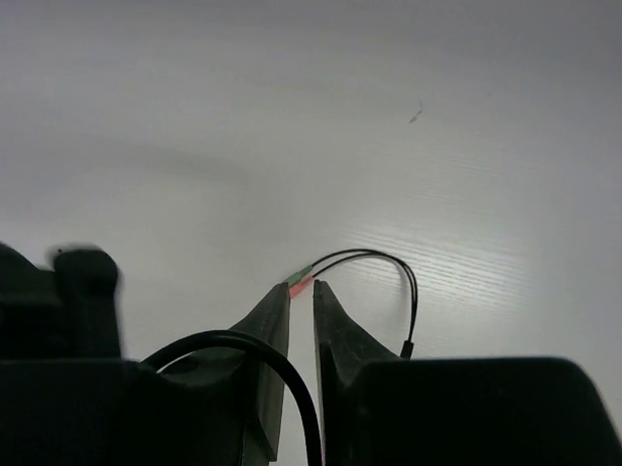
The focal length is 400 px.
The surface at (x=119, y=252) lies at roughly 380 mm from the camera.
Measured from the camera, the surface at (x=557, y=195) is 367 mm away.
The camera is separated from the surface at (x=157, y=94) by 424 mm.
